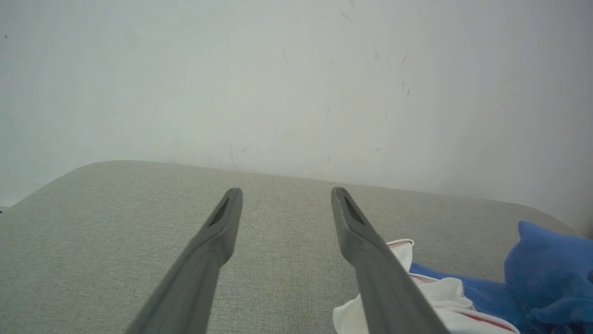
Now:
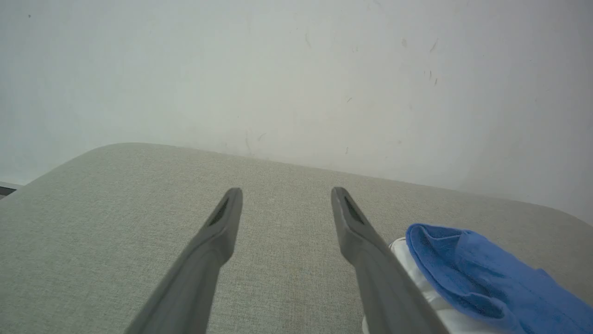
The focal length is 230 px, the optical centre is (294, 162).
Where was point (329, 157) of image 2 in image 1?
[312, 166]
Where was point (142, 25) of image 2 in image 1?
[122, 44]
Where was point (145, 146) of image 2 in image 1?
[128, 163]
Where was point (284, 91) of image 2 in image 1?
[266, 104]
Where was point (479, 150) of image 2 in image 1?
[453, 153]
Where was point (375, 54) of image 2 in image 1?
[351, 67]
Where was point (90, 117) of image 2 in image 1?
[70, 135]
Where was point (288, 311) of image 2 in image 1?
[270, 322]
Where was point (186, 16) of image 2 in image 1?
[165, 34]
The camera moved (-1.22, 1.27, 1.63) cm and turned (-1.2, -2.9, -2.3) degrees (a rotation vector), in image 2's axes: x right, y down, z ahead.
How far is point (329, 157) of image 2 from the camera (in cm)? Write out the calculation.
Match in image 1: (312, 166)
Lens distortion: small
Without the rotation = (312, 166) rotated by (1.2, 2.9, 2.3) degrees = (324, 162)
Shift in x = 324 − 329 = -5 px, too small to triangulate
Estimated depth ≈ 61.9 cm
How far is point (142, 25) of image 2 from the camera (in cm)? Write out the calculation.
Match in image 1: (122, 44)
Lens distortion: too large to triangulate
Estimated depth ≈ 49.3 cm
